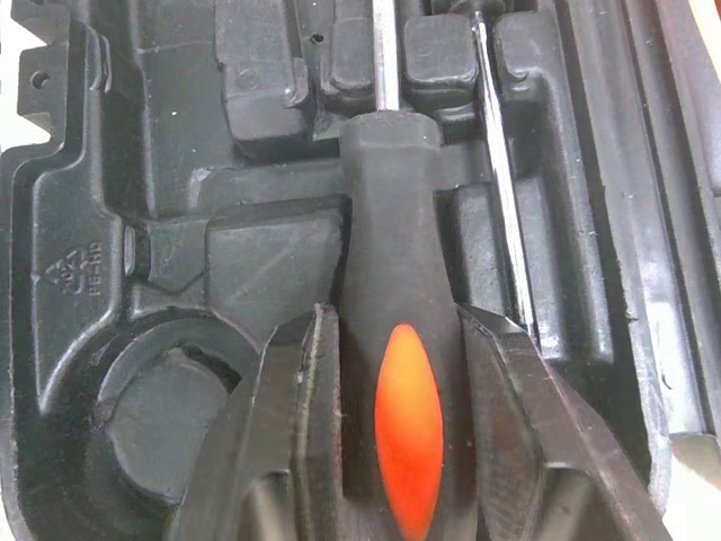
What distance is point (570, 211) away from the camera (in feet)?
0.322

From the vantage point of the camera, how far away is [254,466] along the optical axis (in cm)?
5.6

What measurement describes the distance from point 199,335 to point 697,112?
0.123 metres

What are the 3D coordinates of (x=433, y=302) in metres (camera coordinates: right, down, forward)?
(0.014, 0.007, 0.087)

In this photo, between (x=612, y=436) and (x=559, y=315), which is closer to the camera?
(x=612, y=436)

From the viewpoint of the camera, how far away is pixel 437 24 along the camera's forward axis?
0.109m

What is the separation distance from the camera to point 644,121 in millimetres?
97

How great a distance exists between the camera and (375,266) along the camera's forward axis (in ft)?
0.290

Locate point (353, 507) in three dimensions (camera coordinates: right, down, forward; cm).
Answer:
(-0.1, 4.1, 7.4)

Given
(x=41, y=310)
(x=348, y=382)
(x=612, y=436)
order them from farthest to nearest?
1. (x=41, y=310)
2. (x=348, y=382)
3. (x=612, y=436)

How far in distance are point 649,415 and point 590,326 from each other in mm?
20

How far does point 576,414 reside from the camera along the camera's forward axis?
0.064 m

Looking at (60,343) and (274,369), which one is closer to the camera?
(274,369)

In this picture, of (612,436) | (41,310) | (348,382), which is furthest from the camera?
(41,310)

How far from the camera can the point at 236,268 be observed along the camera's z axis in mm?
105

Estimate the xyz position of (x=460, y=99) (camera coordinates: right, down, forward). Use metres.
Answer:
(0.025, -0.042, 0.111)

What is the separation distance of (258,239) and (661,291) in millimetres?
88

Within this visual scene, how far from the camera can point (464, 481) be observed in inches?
3.01

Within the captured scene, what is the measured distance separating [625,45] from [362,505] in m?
0.112

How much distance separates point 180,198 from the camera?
127 millimetres

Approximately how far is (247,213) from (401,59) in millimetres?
54

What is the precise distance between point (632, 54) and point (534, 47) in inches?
0.84

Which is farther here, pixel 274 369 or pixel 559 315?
pixel 559 315
